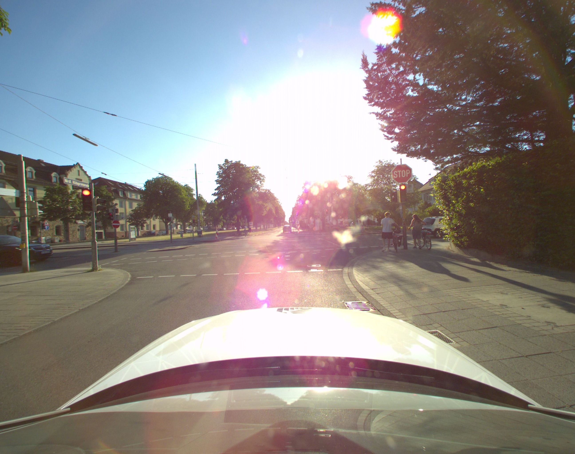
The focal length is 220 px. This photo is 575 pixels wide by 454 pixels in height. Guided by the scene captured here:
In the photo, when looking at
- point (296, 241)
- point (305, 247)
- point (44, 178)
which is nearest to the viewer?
point (305, 247)

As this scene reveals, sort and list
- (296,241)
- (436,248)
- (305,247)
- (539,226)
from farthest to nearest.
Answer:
(296,241), (305,247), (436,248), (539,226)

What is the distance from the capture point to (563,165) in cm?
443

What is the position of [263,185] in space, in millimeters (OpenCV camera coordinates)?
(-6389, -9203, 49384)

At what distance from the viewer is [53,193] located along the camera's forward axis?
3130 centimetres

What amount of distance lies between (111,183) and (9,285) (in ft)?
240

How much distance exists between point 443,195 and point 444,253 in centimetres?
226

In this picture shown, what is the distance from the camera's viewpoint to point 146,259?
11639mm

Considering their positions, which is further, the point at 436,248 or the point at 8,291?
the point at 436,248

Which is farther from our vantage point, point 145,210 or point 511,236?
point 145,210

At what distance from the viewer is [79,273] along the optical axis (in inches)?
306

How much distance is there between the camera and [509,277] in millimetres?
4736

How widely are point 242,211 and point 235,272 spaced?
1365 inches

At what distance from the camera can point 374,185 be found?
35.8 metres

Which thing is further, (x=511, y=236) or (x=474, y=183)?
(x=474, y=183)

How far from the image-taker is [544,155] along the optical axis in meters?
4.70

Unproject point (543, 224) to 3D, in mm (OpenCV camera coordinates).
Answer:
(5768, -24, 4930)

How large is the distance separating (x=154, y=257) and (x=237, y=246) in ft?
17.0

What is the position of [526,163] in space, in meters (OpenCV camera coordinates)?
(5.53, -1.44, 5.06)

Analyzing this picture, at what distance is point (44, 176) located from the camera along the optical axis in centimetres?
4280

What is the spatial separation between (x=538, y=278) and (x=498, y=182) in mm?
2515

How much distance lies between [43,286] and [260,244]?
36.5 ft

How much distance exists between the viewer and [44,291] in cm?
524
